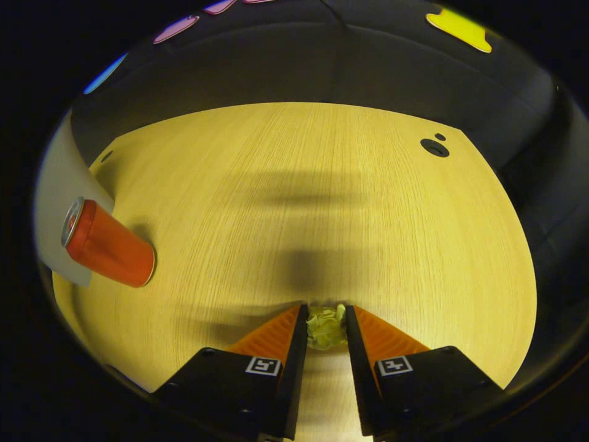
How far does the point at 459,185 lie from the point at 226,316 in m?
0.358

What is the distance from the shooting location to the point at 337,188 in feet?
0.710

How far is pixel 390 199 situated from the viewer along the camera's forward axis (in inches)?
8.05

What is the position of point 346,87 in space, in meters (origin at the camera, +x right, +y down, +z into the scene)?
(0.096, -0.322, 0.309)

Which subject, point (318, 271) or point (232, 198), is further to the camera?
point (232, 198)

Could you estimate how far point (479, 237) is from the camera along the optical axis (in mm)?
166

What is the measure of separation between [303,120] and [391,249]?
0.284m

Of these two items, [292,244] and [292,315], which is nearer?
[292,315]

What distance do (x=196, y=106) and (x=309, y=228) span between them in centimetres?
48.0

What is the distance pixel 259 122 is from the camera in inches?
12.34

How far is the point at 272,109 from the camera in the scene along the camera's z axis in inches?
13.53

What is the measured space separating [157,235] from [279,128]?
0.852 ft

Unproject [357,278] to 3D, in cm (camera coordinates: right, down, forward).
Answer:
(5.5, 5.8, 16.0)

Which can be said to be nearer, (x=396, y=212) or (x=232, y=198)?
(x=396, y=212)

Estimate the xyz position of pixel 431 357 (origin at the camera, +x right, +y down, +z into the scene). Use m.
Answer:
(0.059, 0.070, 0.049)

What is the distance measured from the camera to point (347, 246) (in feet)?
0.583

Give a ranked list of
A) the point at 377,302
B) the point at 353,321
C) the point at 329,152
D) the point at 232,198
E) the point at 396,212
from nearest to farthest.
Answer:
the point at 353,321 → the point at 377,302 → the point at 396,212 → the point at 232,198 → the point at 329,152

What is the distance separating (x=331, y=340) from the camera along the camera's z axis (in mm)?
112

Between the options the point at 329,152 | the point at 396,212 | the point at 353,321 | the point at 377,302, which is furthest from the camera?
the point at 329,152

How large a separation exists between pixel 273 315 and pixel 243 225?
104 millimetres

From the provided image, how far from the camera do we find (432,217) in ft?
0.618

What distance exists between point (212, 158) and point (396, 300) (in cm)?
31.2

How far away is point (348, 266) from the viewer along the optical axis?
16.7 cm
